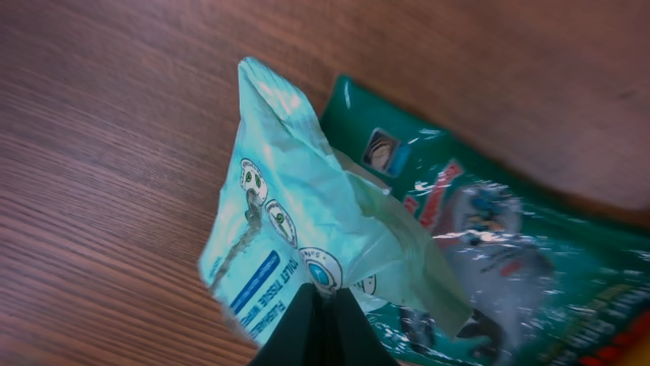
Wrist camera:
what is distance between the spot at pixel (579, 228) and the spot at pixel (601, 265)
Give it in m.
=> Around 0.026 meters, point to point.
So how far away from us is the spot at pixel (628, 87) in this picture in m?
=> Estimated at 0.147 meters.
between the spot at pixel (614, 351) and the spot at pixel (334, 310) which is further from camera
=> The more distant is the spot at pixel (614, 351).
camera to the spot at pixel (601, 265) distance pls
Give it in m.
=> Looks like 0.163 meters.
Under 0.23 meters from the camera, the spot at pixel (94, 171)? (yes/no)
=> Yes
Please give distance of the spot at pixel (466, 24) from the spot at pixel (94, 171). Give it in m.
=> Straight line: 0.187 meters.
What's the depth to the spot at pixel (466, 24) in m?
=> Maybe 0.137 meters.
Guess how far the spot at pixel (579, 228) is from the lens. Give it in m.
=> I'd say 0.157 meters.
